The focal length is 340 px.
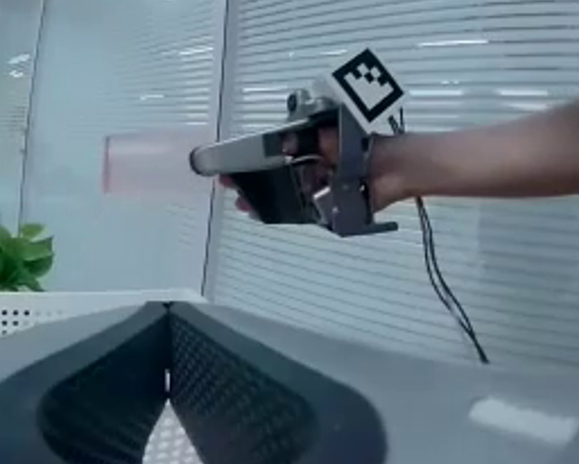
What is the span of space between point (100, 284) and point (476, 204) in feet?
3.436

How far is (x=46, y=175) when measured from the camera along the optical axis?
1.142 meters

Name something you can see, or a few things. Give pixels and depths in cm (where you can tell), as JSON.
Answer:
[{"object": "cup", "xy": [141, 164], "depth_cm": 27.7}, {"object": "basket", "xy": [50, 313]}]

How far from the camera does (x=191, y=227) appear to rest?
2.749 ft

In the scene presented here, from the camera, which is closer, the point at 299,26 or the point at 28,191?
the point at 299,26

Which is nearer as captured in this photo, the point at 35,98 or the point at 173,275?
the point at 173,275

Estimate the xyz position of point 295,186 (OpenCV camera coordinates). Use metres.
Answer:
(0.006, -0.042, 0.330)

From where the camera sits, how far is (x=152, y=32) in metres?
0.822

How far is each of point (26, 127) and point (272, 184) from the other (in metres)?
1.517

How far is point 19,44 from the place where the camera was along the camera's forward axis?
1.217 metres

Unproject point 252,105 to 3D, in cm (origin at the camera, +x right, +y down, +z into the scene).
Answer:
(-7.5, -28.4, 74.3)

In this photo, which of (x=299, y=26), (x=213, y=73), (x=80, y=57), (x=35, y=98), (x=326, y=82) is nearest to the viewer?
(x=326, y=82)

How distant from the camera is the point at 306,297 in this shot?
0.761 metres

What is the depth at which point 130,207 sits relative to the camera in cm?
93.3

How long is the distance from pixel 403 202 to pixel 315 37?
37.5 centimetres

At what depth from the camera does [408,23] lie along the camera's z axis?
586mm

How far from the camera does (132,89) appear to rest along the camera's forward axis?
88.1cm

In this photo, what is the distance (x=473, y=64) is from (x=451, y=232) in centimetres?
29.0
